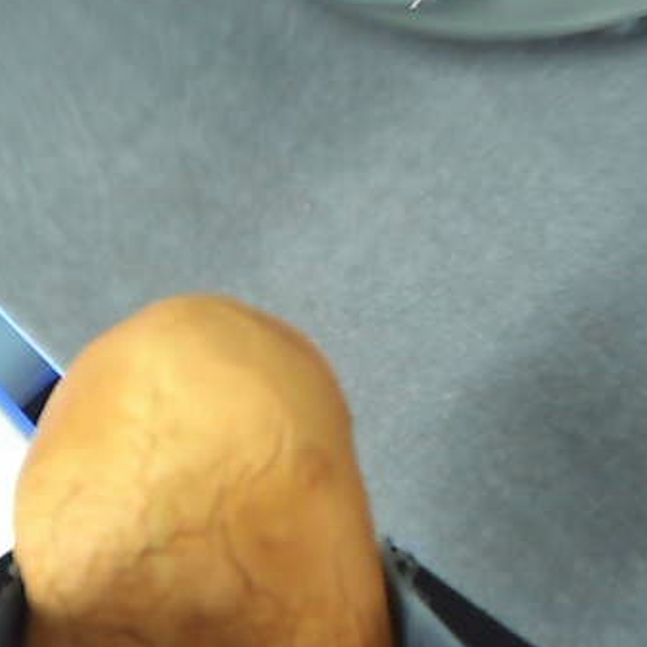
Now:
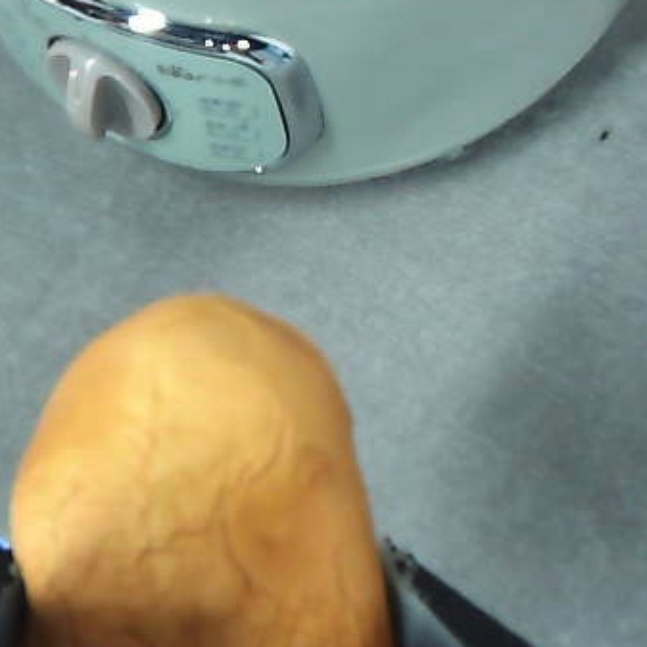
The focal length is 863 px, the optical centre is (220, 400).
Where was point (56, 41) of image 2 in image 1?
out of view
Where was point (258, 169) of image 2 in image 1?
[412, 4]
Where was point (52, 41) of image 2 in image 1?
out of view
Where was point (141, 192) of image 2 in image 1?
[265, 24]
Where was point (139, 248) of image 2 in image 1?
[253, 87]
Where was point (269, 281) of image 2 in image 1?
[390, 143]
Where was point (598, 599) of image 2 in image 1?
out of view
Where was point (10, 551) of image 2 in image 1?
on the gripper
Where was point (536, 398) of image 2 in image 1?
out of view
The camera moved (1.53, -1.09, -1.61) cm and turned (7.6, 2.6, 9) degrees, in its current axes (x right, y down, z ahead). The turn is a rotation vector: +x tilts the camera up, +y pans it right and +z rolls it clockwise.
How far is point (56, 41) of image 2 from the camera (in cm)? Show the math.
In image 1: out of view, so can't triangulate
Estimated depth ≈ 25.9 cm
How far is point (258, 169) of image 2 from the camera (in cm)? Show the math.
In image 1: (412, 4)
Lens distortion: small
Corrected for the turn = (412, 4) rotated by (-7.6, -2.6, -9) degrees = (311, 117)
Disparity in x = 311 − 258 = 53 px
Pixels from centre = 311 − 220 = 91 px
Depth = (focal length × move right − pixels from centre × move ahead) ÷ disparity = (863 × 1.53 − 91 × (-1.61)) ÷ 53 = (1320.39 − (-146.51)) ÷ 53 = 1466.9 ÷ 53 = 27.7 cm
